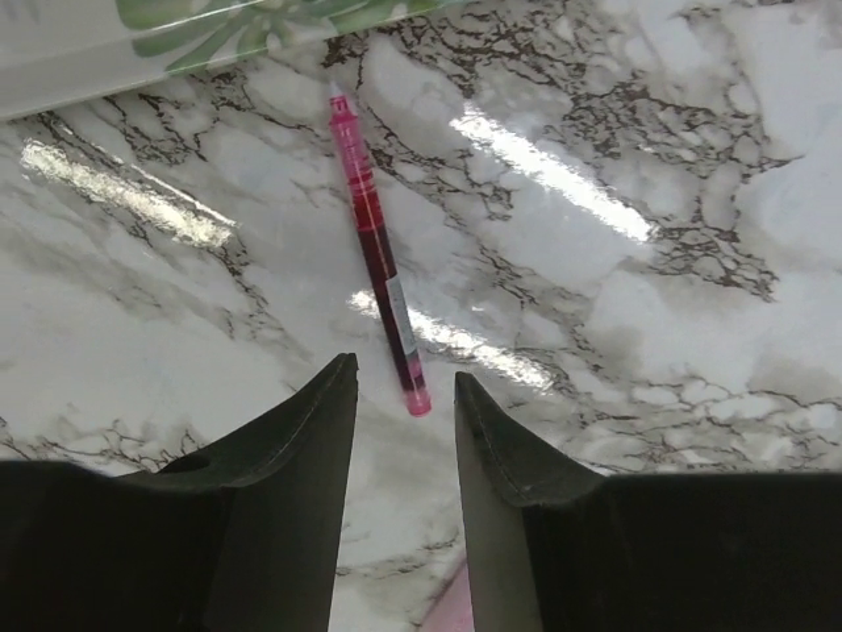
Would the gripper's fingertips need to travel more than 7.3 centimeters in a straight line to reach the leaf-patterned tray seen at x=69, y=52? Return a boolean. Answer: true
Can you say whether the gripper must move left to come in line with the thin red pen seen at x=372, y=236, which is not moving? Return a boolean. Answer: true
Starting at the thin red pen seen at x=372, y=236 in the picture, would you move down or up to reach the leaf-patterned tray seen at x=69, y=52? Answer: up
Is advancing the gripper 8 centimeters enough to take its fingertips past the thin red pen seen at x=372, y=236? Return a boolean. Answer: true
